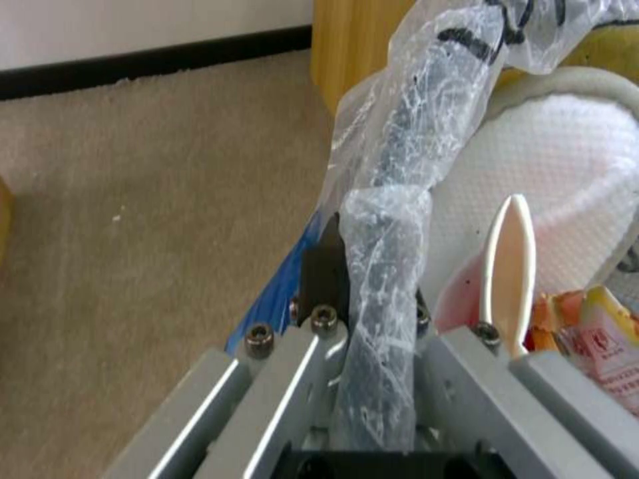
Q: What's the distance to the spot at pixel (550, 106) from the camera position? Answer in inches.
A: 5.3 in.
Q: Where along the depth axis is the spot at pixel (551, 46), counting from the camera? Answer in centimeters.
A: 12.0 cm.
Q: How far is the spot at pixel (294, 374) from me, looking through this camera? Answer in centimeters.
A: 7.6 cm.
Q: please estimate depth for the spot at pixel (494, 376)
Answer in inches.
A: 2.9 in.
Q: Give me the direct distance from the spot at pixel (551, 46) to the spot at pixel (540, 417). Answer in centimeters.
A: 10.6 cm.
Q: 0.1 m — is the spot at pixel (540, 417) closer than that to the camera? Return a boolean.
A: True
